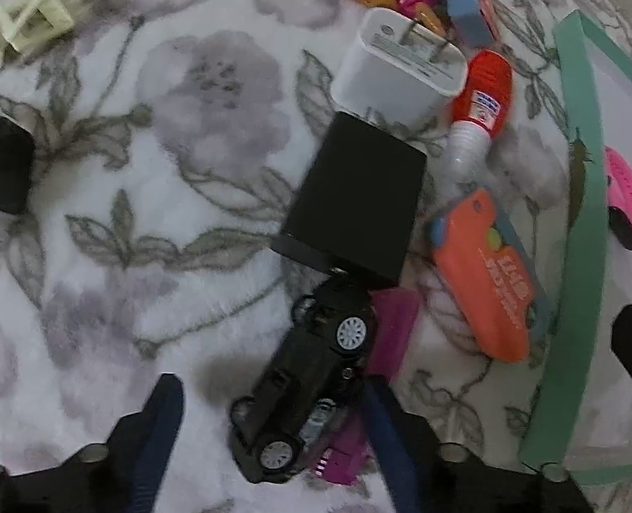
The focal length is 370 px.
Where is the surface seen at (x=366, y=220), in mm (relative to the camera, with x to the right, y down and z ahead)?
(16, -12, 116)

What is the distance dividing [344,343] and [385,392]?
0.066 ft

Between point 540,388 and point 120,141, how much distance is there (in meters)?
0.228

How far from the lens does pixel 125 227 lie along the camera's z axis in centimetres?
12.6

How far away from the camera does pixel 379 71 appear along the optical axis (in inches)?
4.65

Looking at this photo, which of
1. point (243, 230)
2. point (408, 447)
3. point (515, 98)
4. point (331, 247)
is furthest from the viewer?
point (515, 98)

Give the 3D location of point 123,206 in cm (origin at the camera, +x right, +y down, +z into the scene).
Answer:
(-7.3, -2.0, 12.6)

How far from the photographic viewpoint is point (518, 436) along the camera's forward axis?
15.4 cm

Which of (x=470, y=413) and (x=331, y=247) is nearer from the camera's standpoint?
(x=331, y=247)

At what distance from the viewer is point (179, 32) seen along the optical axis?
13.8 centimetres

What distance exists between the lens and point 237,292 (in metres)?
0.132

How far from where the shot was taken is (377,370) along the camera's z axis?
0.431 feet

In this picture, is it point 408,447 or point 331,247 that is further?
point 331,247

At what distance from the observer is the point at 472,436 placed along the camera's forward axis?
148 mm

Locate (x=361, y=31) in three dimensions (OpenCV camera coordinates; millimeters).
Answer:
(18, -78, 111)

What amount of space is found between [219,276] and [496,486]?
0.112 meters

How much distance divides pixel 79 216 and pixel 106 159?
0.083 feet

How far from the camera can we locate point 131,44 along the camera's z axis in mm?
133

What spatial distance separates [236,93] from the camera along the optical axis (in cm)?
14.0

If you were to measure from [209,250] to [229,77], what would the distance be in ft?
0.246

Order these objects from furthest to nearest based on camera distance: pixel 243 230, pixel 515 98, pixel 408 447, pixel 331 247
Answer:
pixel 515 98 → pixel 243 230 → pixel 331 247 → pixel 408 447

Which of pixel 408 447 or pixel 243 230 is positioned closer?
pixel 408 447

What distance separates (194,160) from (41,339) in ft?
0.310
